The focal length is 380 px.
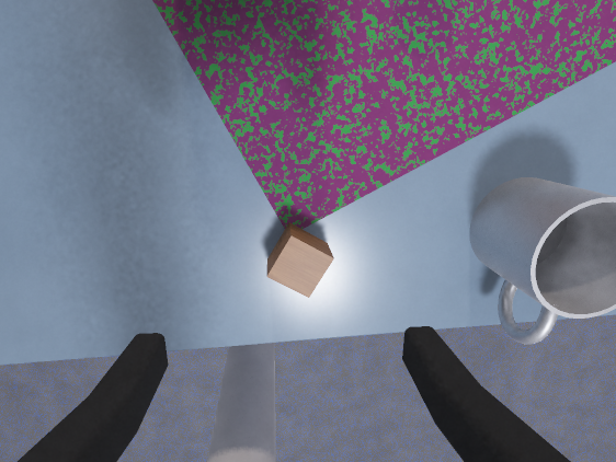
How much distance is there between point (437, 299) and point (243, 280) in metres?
0.161

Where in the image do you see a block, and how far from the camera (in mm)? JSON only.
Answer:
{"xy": [299, 261], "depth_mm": 267}

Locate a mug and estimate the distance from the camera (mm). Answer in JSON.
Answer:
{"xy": [570, 257], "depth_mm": 300}

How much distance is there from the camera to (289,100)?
0.269 m

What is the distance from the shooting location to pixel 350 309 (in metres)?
0.320

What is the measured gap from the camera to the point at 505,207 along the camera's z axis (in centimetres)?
27.4

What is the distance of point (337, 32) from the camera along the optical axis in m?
0.259

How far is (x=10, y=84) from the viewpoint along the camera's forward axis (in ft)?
0.818

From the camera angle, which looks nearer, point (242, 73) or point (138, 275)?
point (242, 73)

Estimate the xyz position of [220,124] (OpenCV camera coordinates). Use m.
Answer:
(-0.062, -0.075, 0.269)

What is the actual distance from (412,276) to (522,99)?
5.98 inches

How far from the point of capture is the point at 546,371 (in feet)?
4.291

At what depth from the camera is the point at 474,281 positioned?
32.3 cm

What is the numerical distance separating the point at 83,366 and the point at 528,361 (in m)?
1.421

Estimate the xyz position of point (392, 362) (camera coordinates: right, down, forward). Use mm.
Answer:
(271, 425, 1247)

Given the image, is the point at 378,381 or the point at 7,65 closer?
the point at 7,65

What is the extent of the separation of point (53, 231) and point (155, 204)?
0.080 metres

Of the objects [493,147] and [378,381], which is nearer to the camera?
[493,147]

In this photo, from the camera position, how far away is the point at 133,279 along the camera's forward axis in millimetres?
296
